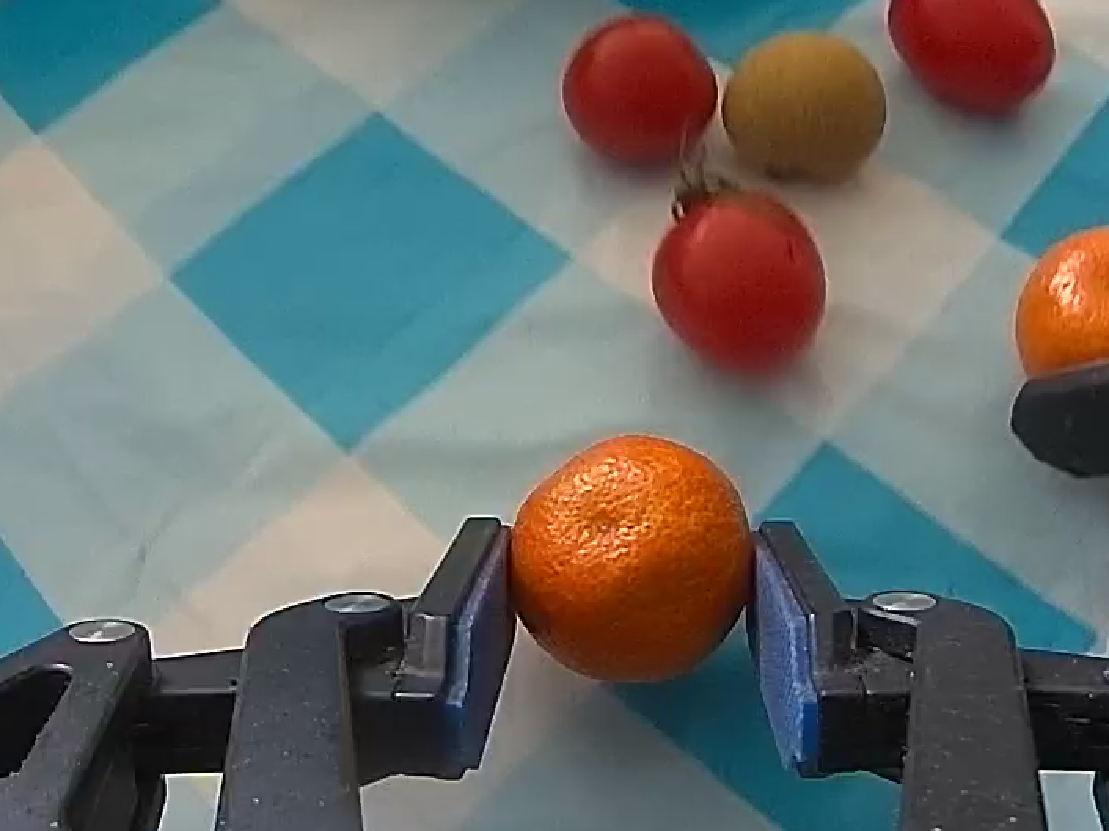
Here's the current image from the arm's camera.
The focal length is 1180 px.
Prompt: Counting sideways only, which of the tan fruit seen at (801, 109) or the red cherry tomato seen at (968, 24) sits farther from the left side of the frame?
Response: the red cherry tomato

Prompt: If I'm looking into the lens and want the red cherry tomato seen at (968, 24) moved next to the red fruit seen at (636, 87), do I move it to my left or right?
Response: right

Prompt: To get the tan fruit seen at (801, 109) more centred, should the arm rotate the camera a bit left?
Response: no

